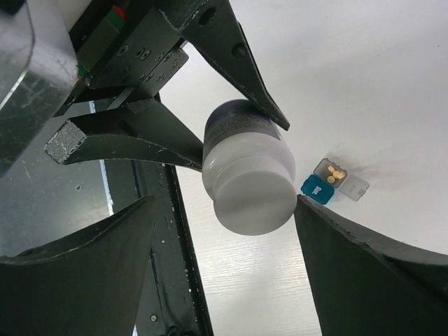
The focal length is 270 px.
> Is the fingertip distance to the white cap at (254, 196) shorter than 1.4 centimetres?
no
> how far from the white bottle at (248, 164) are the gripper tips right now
roughly 1.4 inches
